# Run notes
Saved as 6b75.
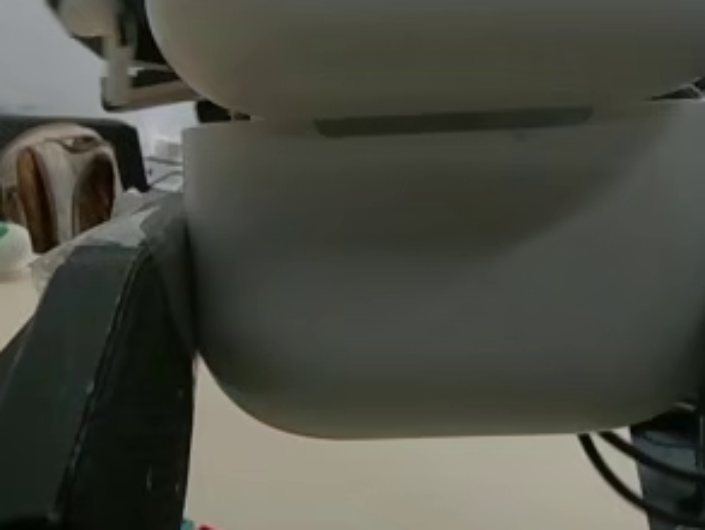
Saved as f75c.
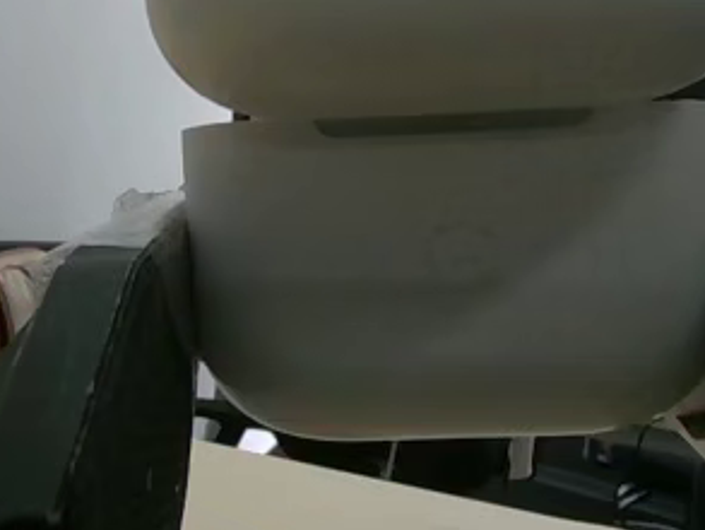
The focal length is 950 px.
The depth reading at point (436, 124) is 8.6 cm.
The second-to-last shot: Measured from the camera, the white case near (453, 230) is 8.5 cm away.
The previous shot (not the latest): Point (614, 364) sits 8.7 cm from the camera.
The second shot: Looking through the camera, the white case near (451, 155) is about 8.6 cm away.
